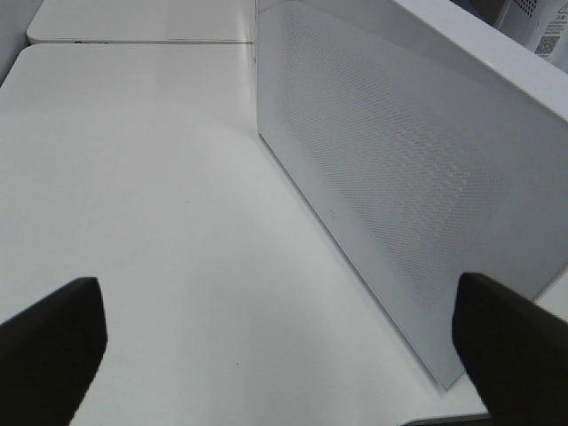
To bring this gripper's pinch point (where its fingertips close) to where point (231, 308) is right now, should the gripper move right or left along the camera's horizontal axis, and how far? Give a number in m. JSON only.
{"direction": "left", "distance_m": 0.045}

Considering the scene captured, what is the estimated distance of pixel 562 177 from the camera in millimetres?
196

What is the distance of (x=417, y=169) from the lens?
0.285m

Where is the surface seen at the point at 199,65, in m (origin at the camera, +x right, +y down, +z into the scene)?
(-0.121, -0.186, 0.638)

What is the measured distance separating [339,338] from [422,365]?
0.069 m

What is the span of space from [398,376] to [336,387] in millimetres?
51

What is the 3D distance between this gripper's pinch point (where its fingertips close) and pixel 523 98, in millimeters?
155

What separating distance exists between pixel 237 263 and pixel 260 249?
2.7cm

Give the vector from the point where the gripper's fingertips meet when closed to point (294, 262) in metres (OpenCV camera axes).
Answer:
(0.011, 0.034, 0.301)

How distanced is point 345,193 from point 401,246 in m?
0.075

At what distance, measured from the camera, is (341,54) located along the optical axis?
0.321 m

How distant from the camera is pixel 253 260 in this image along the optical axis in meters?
0.422

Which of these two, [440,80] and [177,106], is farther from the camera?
[177,106]

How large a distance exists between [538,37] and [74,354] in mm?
509

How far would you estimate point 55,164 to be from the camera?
0.501 m

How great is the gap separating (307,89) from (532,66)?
0.203 metres

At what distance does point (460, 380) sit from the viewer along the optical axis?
35.1 cm

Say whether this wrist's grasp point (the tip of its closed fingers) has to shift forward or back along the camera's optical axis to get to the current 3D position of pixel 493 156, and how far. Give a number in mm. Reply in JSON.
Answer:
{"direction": "forward", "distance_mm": 105}

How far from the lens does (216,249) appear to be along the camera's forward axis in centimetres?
43.0

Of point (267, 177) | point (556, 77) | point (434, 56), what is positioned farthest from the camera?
point (267, 177)

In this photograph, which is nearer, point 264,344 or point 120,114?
point 264,344

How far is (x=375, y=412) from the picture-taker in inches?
13.21

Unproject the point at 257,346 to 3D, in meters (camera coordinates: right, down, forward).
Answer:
(-0.020, 0.128, 0.367)

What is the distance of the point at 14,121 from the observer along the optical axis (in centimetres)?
55.0

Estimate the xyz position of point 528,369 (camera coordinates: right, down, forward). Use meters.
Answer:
(0.051, 0.036, 0.091)

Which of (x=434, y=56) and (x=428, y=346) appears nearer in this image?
(x=434, y=56)

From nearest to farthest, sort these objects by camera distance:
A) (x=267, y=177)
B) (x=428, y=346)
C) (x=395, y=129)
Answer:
(x=395, y=129) → (x=428, y=346) → (x=267, y=177)
